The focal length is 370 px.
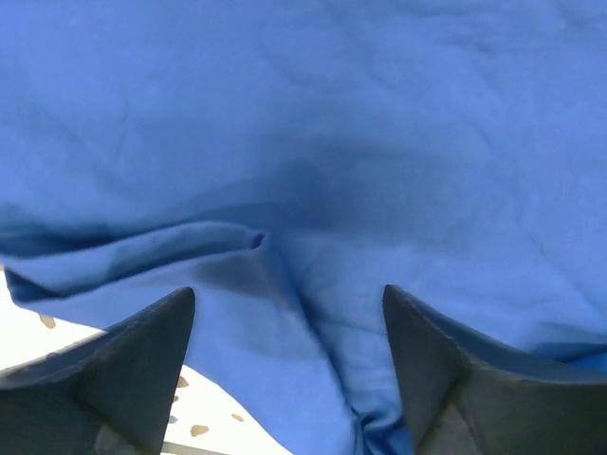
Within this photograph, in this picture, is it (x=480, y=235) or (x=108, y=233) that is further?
(x=108, y=233)

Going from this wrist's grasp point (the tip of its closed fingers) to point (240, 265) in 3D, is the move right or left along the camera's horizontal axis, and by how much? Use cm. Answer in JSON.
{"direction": "left", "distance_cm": 2.4}

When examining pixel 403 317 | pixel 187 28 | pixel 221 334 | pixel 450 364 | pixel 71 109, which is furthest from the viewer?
pixel 221 334

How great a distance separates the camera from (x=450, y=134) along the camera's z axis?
0.476 feet

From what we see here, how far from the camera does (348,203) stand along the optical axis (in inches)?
6.58

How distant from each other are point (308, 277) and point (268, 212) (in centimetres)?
4.1

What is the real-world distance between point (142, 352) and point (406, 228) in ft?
0.390

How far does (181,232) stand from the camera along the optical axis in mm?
182

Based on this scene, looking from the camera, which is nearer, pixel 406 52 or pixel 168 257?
pixel 406 52

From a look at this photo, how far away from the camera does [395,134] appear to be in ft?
0.486

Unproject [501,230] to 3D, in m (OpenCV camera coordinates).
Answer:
(0.085, 0.000, 0.163)

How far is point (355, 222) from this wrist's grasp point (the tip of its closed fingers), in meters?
0.047

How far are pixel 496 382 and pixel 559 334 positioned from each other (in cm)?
16.2

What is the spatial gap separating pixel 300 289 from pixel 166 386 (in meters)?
0.093

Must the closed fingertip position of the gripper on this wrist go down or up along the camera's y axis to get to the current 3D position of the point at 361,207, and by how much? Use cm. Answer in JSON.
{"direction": "up", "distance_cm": 3.5}

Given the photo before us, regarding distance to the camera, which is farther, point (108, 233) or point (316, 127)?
point (108, 233)

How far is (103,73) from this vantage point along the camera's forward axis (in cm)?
15.3

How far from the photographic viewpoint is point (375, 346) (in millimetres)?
214

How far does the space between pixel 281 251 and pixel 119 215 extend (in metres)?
0.085

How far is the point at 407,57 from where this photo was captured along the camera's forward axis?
133mm

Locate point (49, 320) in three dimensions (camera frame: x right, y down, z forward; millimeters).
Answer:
(-181, 63, 255)

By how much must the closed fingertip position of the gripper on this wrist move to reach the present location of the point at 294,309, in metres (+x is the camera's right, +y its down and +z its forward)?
(0.001, 0.014, 0.031)

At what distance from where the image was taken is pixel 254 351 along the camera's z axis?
19.3cm

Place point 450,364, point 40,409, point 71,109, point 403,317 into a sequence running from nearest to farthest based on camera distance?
point 40,409, point 450,364, point 403,317, point 71,109

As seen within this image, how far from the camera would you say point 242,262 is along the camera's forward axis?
171 mm

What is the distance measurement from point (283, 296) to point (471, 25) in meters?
0.133

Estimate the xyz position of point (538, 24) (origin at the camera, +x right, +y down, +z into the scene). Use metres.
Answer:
(0.077, -0.069, 0.122)
